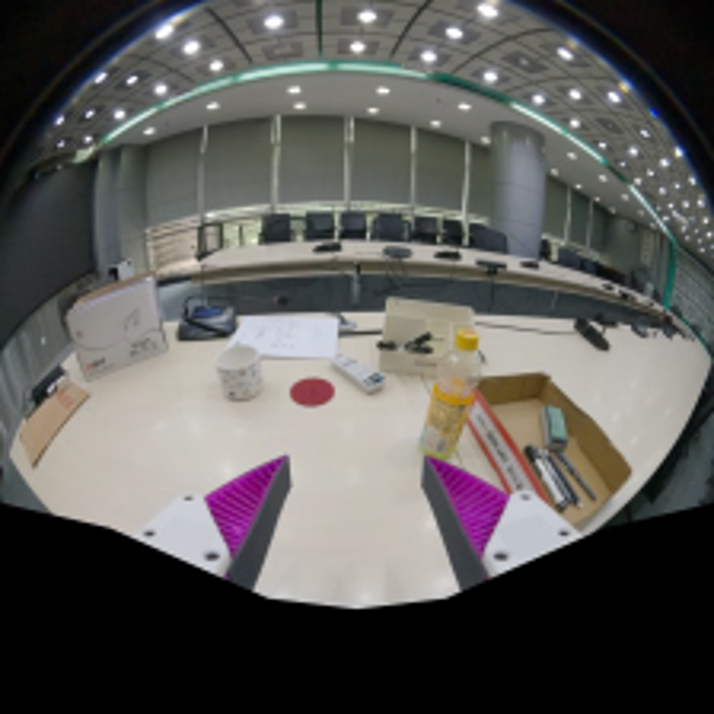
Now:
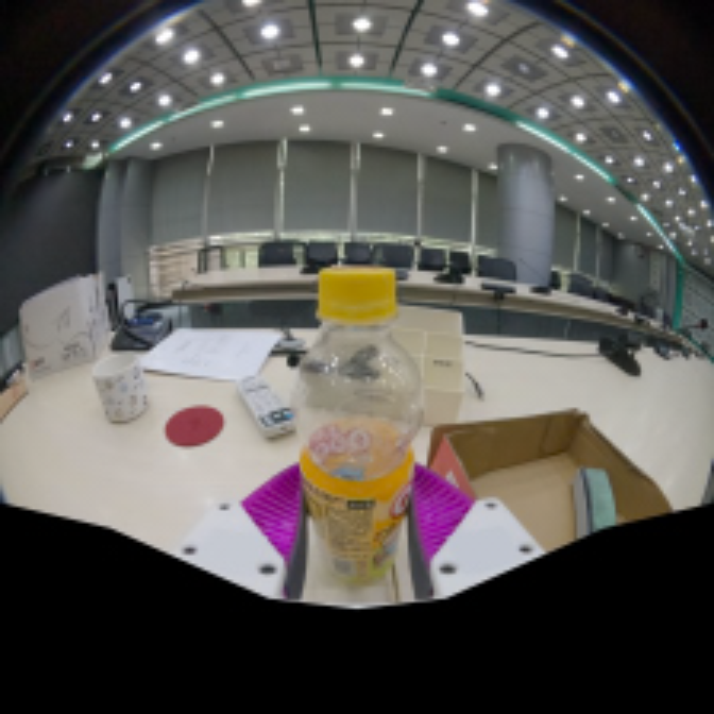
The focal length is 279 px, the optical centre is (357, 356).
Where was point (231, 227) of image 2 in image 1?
[227, 203]
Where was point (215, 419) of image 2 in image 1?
[326, 385]
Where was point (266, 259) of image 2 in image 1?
[269, 235]
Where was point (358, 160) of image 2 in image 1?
[352, 134]
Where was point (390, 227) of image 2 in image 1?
[384, 197]
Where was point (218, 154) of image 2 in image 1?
[211, 134]
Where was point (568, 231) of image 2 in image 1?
[559, 202]
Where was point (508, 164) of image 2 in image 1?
[501, 140]
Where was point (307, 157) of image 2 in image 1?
[301, 132]
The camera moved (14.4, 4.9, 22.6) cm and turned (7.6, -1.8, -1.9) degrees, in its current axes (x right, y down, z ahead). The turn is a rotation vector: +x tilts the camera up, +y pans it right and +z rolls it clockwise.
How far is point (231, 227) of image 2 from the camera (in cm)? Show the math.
Same point in image 1: (227, 203)
Lens distortion: too large to triangulate
Depth by eye: about 435.9 cm
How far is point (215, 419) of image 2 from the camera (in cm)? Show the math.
Same point in image 1: (326, 385)
Lens distortion: too large to triangulate
Depth by eye: about 33.8 cm
